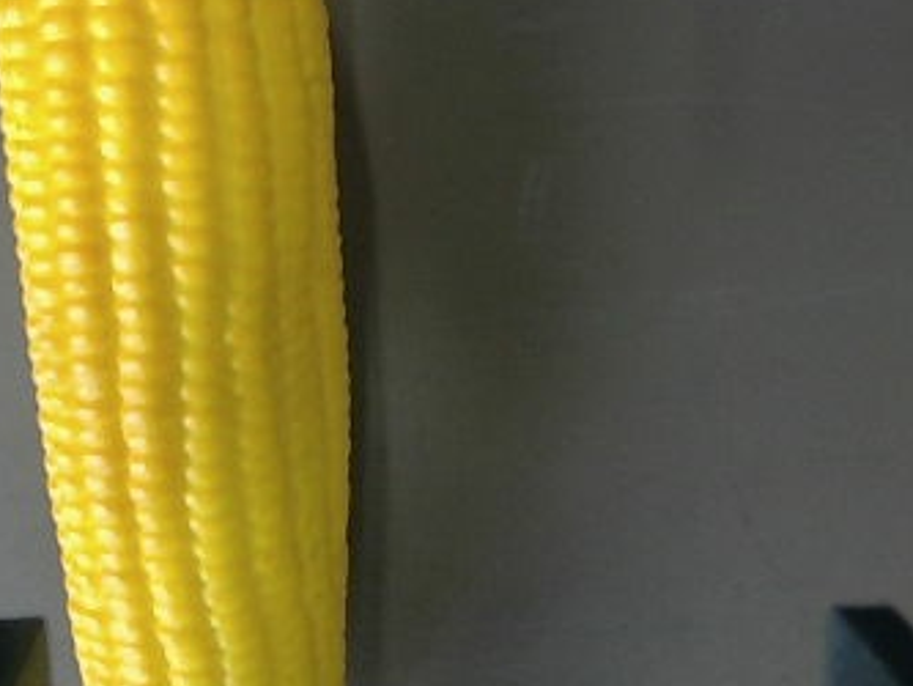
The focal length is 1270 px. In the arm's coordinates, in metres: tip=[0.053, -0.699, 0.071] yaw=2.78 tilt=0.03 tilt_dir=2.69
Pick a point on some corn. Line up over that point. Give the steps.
Corn: at (174, 347)
Where the gripper would land: (386, 465)
Offset right in the image ≈ -0.033 m
Offset up in the image ≈ 0.033 m
Image right, in the arm's axes = (cos(yaw), sin(yaw)) = (cos(2.78), sin(2.78)) = (-0.935, 0.354)
Image up, in the arm's axes = (-sin(yaw), cos(yaw)) = (-0.354, -0.935)
Move = offset right · image right + offset up · image up = -0.033 · (-0.935, 0.354) + 0.033 · (-0.354, -0.935) = (0.019, -0.043) m
Goal = tip + move = (0.053, -0.699) + (0.019, -0.043) = (0.072, -0.742) m
Length of the move = √(0.019² + (-0.043)²) = 0.047 m
Lined up before the move (within 0.02 m)? 0.047 ≥ 0.02, so no
